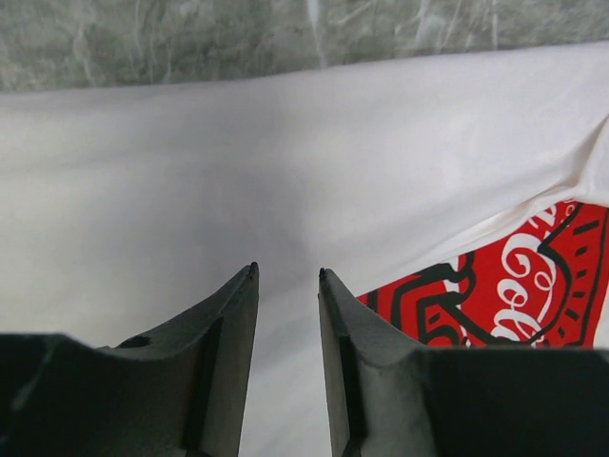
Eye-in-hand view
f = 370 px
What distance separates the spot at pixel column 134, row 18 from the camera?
12.9 centimetres.

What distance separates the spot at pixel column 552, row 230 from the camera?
26.9 centimetres.

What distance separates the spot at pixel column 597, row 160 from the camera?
26.0 centimetres.

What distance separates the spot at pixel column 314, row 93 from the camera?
16.5 centimetres.

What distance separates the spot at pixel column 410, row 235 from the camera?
21.2 centimetres.

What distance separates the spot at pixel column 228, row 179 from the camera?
15.8 centimetres.

